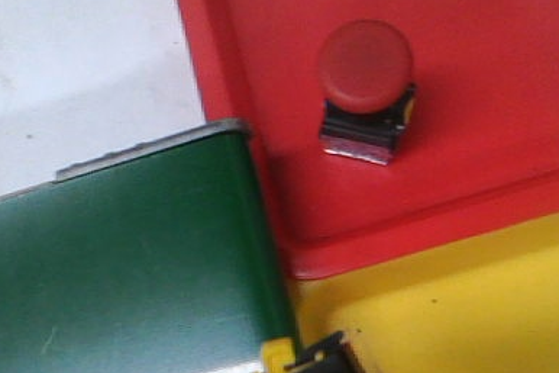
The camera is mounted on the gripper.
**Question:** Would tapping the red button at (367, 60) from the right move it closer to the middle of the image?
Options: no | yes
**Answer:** yes

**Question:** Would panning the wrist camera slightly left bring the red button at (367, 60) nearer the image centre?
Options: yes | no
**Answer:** no

